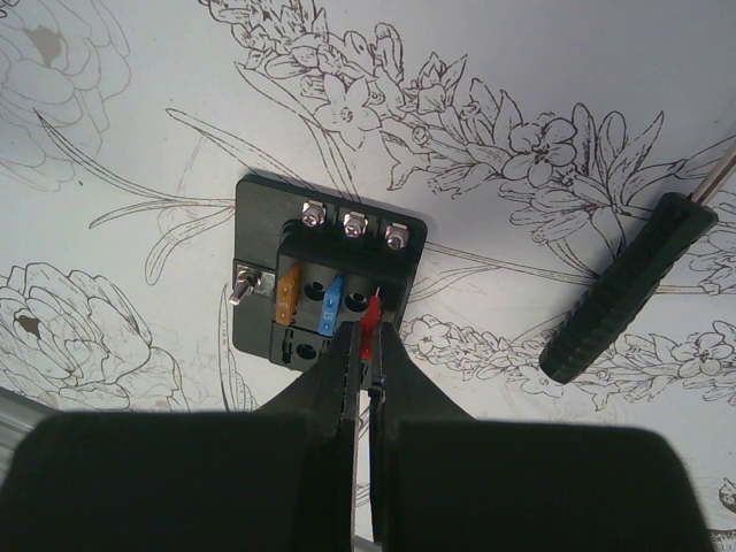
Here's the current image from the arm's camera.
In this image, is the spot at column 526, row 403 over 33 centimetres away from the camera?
no
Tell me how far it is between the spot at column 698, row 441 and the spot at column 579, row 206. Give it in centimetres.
12.4 centimetres
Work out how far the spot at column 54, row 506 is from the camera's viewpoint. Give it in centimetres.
2.9 centimetres
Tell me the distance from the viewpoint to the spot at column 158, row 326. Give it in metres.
0.219 metres
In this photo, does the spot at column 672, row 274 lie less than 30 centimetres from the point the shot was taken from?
yes
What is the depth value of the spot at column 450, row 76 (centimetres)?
13.2 centimetres
